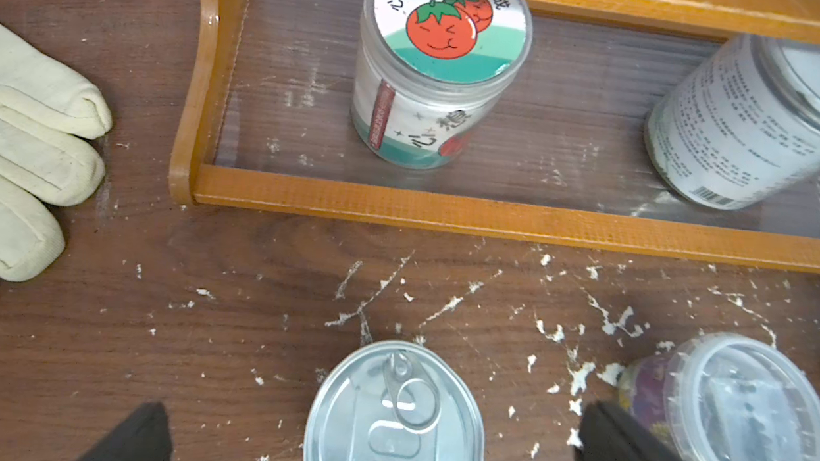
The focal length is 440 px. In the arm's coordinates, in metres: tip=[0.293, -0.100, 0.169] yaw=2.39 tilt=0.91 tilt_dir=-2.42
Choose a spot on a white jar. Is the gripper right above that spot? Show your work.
White jar: pixel (785, 120)
Where the gripper would land: (339, 410)
Gap right in the image ~ 0.215 m
Gap up in the image ~ 0.120 m
Image right, in the arm's axes = (cos(yaw), sin(yaw)) = (cos(2.39), sin(2.39)) = (-0.731, 0.683)
Image up, in the arm's axes = (-sin(yaw), cos(yaw)) = (-0.683, -0.731)
Move = gap right * image right + gap up * image up = 0.215 * (-0.731, 0.683) + 0.120 * (-0.683, -0.731) = (-0.239, 0.059) m
Target = tip + move = (0.293, -0.100) + (-0.239, 0.059) = (0.054, -0.041) m
Length of the move = sqrt((-0.239)**2 + 0.059**2) = 0.246 m
Lined up (within 0.02 m)? 0.246 >= 0.02, so no
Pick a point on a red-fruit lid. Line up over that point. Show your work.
Red-fruit lid: pixel (439, 72)
Where the gripper would land: (339, 410)
Gap right in the image ~ 0.040 m
Gap up in the image ~ 0.130 m
Image right, in the arm's axes = (cos(yaw), sin(yaw)) = (cos(2.39), sin(2.39)) = (-0.731, 0.683)
Image up, in the arm's axes = (-sin(yaw), cos(yaw)) = (-0.683, -0.731)
Move = gap right * image right + gap up * image up = 0.040 * (-0.731, 0.683) + 0.130 * (-0.683, -0.731) = (-0.118, -0.068) m
Target = tip + move = (0.293, -0.100) + (-0.118, -0.068) = (0.175, -0.168) m
Length of the move = sqrt((-0.118)**2 + (-0.068)**2) = 0.136 m
Lined up before the move (within 0.02 m)? 0.136 >= 0.02, so no
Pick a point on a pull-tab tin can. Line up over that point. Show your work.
Pull-tab tin can: pixel (394, 450)
Where the gripper would land: (339, 410)
Gap right in the image ~ 0.023 m
Gap up in the image ~ -0.014 m
Image right, in the arm's axes = (cos(yaw), sin(yaw)) = (cos(2.39), sin(2.39)) = (-0.731, 0.683)
Image up, in the arm's axes = (-sin(yaw), cos(yaw)) = (-0.683, -0.731)
Move = gap right * image right + gap up * image up = 0.023 * (-0.731, 0.683) + (-0.014) * (-0.683, -0.731) = (-0.007, 0.026) m
Target = tip + move = (0.293, -0.100) + (-0.007, 0.026) = (0.286, -0.074) m
Length of the move = sqrt((-0.007)**2 + 0.026**2) = 0.027 m
Lined up before the move (within 0.02 m)? 0.027 >= 0.02, so no
